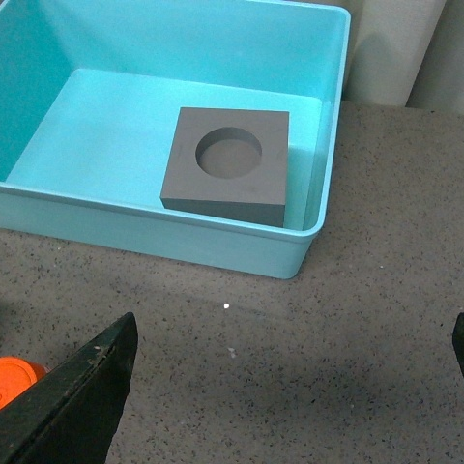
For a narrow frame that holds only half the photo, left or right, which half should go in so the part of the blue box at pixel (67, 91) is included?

Left

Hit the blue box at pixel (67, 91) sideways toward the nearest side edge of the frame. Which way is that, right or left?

Left

